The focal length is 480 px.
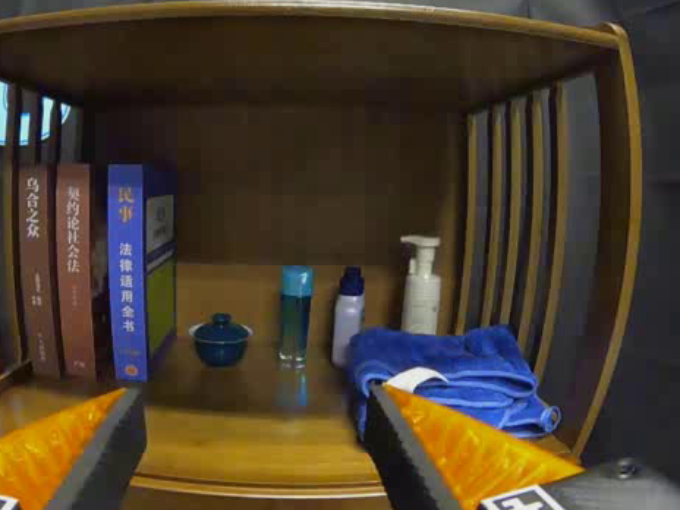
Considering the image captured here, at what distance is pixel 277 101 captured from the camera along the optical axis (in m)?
0.570

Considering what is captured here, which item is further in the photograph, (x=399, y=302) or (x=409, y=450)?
(x=399, y=302)

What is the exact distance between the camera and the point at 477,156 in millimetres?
598

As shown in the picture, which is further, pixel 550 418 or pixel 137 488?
pixel 550 418

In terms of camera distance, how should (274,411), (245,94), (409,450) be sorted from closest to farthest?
(409,450) → (274,411) → (245,94)

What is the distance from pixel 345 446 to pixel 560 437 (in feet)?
0.610

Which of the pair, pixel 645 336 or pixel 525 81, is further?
pixel 645 336

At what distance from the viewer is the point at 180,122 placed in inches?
22.88

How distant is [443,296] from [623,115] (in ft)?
1.316

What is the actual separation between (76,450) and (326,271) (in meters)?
0.541

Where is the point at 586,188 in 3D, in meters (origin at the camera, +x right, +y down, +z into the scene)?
(0.486, -0.131, 0.839)

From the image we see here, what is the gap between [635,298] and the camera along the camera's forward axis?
79.9 cm

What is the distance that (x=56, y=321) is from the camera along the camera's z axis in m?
0.434

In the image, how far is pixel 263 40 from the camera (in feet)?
1.010

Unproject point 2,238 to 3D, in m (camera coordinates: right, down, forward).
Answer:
(-0.334, -0.010, 0.394)

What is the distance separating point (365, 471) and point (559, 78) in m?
0.409

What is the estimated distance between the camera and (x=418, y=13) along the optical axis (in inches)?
10.40

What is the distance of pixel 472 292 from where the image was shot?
622mm

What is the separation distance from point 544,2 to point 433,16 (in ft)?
2.836

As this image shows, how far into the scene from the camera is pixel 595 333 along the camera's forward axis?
33.0cm

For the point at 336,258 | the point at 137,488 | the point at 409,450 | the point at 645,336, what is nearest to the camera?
the point at 409,450

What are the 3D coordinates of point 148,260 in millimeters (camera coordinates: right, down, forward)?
(-197, 9, 472)

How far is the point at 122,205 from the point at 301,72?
0.757 feet
